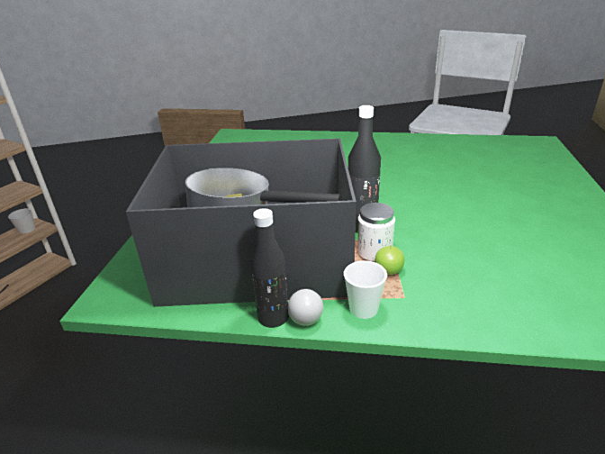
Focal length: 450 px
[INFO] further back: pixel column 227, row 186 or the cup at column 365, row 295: Pixel column 227, row 186.
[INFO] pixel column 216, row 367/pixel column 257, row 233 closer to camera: Pixel column 257, row 233.
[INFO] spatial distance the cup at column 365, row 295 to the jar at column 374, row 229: 19 cm.
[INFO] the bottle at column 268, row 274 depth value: 78 cm.
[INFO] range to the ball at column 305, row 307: 81 cm.
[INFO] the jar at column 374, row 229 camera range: 95 cm.
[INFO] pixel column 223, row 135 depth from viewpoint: 169 cm.
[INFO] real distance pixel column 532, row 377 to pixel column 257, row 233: 123 cm.
